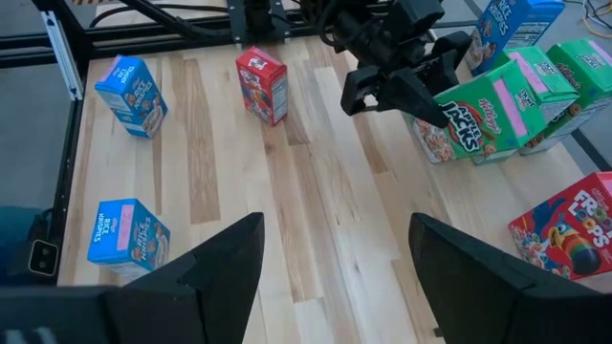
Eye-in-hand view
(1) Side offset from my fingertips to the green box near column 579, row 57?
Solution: right: 26.3 cm
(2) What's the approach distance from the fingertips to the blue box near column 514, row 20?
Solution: 32.5 cm
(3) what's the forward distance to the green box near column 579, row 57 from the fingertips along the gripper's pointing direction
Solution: 23.9 cm
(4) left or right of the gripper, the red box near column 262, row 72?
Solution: left
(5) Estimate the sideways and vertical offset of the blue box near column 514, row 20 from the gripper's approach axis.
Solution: right: 24.1 cm, then up: 10.1 cm
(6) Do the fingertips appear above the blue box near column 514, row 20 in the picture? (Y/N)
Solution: N
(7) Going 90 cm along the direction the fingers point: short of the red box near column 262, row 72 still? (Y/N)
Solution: N
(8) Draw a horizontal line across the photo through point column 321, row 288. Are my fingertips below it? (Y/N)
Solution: N
